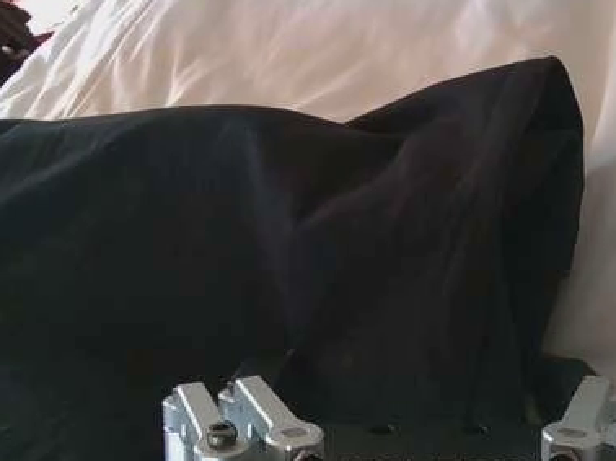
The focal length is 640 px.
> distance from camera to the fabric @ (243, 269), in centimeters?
24.6
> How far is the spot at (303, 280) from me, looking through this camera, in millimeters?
210
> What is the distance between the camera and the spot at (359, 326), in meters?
0.195
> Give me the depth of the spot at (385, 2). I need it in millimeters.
366
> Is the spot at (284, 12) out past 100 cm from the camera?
no
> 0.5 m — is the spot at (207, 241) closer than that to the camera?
yes
